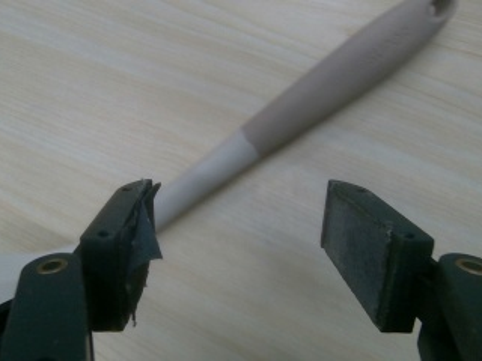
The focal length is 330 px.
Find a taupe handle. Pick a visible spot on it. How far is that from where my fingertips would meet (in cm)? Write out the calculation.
Where the fingertips would meet: pixel (234, 199), depth ≈ 11.2 cm
Taupe handle: pixel (381, 47), depth ≈ 14.8 cm
Ahead = object depth − fingertip depth = 14.8 − 11.2 = 3.6 cm
Right of the fingertips ≈ 7.0 cm
Down from the fingertips ≈ -6.7 cm
Total distance = √(ahead² + right² + down²) = √(3.6² + 7.0² + (-6.7)²) = 10.3 cm
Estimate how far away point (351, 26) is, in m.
0.159
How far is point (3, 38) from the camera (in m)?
0.181
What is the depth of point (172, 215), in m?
0.144
